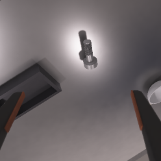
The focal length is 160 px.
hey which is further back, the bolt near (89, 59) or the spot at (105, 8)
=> bolt near (89, 59)
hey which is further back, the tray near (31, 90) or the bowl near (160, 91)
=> bowl
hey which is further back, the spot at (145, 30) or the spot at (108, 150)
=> spot at (108, 150)
